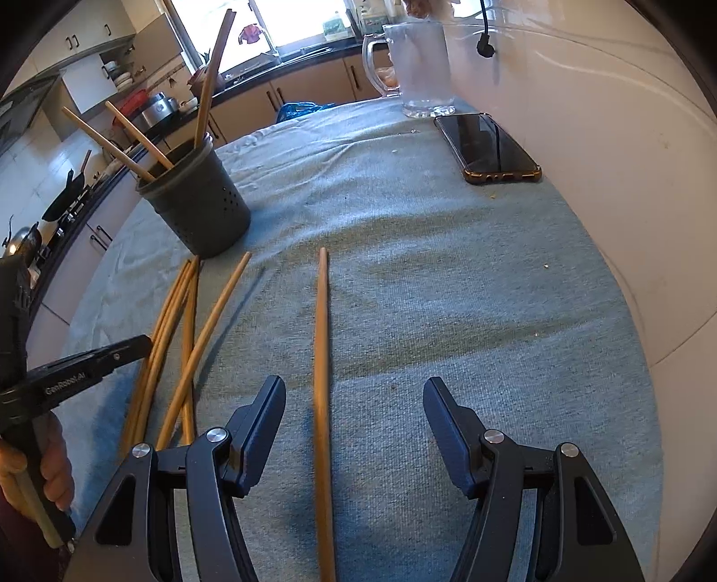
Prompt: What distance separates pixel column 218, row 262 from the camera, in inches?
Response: I'd say 9.1 in.

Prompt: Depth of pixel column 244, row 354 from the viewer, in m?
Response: Estimated at 0.170 m.

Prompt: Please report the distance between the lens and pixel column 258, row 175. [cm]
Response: Its depth is about 31.0 cm.

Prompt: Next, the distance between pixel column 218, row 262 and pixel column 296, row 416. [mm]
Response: About 166 mm.

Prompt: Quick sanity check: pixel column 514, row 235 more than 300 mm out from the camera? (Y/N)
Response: N

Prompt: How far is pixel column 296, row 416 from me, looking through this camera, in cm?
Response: 14.0 cm or so.

